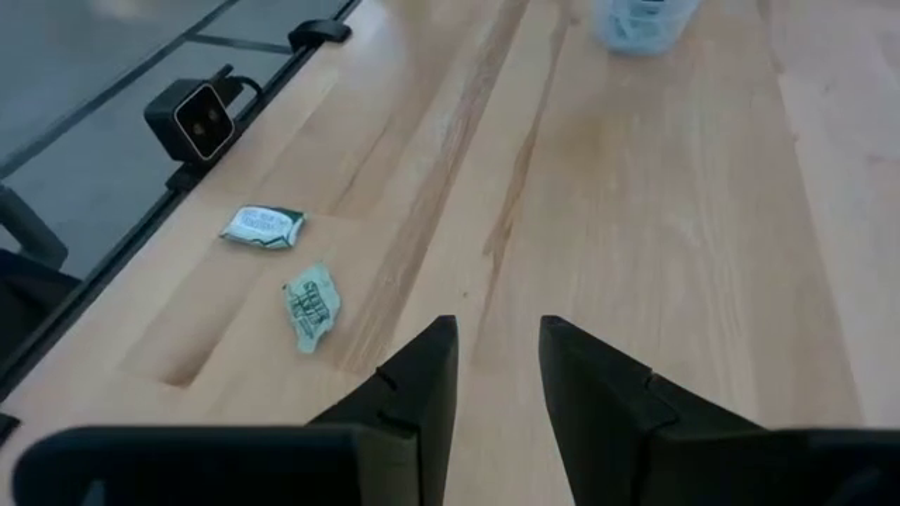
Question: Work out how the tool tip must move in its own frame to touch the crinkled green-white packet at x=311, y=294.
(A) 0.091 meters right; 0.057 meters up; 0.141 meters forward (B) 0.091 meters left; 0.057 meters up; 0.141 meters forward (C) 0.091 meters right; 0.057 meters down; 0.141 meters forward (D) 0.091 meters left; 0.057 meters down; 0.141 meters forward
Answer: (D)

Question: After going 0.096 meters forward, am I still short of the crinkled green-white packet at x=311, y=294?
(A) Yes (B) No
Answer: (A)

